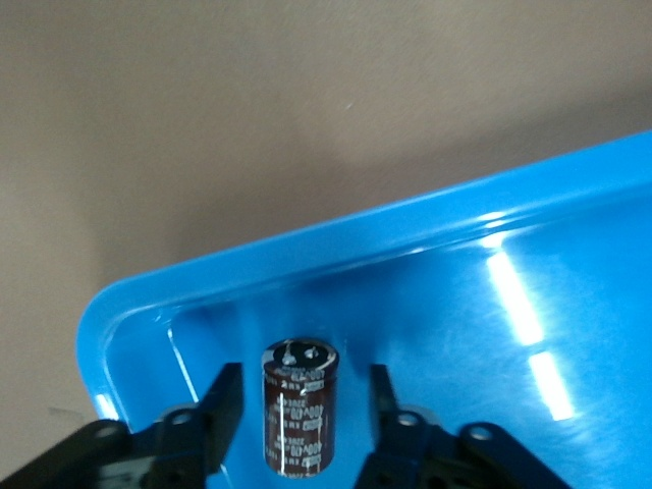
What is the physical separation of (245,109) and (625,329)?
166 mm

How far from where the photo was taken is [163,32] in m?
0.151

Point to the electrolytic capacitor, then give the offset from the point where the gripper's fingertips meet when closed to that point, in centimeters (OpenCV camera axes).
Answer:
(300, 409), offset (0.0, -0.8, -3.0)

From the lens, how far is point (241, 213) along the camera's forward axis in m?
0.163

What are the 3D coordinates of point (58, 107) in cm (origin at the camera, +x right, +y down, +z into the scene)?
(-11.4, -6.0, 16.5)

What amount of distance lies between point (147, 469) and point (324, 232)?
0.082 metres

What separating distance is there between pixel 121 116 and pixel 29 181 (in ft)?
0.186

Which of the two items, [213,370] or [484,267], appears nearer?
[484,267]

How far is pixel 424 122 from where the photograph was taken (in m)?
0.144

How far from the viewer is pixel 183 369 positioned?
0.181 meters

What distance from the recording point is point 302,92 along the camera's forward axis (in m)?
0.148

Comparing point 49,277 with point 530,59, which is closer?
point 530,59

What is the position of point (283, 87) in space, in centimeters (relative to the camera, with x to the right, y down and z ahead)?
(-1.7, -6.1, 14.9)

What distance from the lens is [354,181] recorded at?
15.3 cm

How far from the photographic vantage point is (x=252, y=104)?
0.498ft

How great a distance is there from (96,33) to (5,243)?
0.107 meters

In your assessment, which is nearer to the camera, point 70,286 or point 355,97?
point 355,97

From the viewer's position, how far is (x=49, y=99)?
0.540ft
